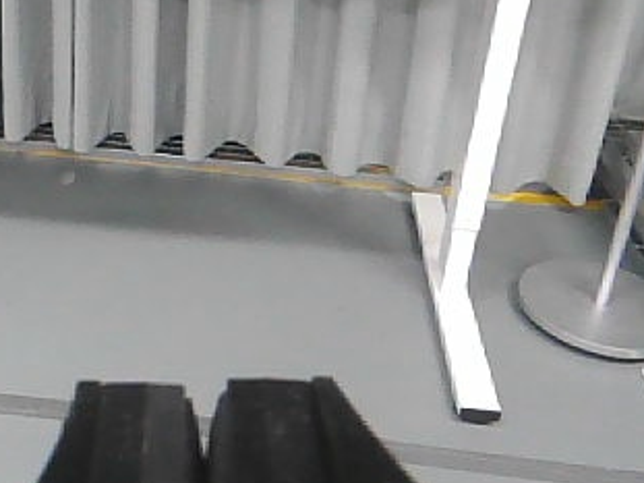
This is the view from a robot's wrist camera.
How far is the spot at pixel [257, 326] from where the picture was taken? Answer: That's 172.4 centimetres.
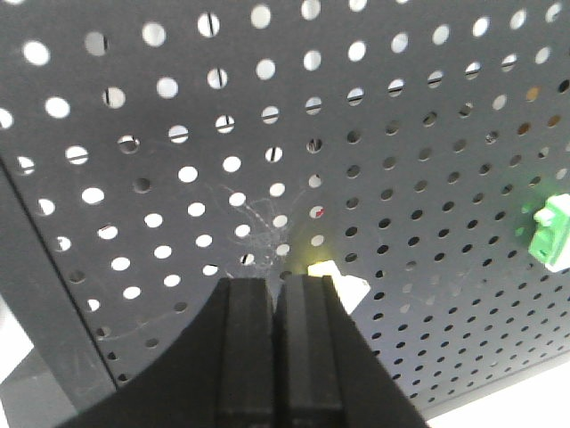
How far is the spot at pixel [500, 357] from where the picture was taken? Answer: That's 30.0 centimetres.
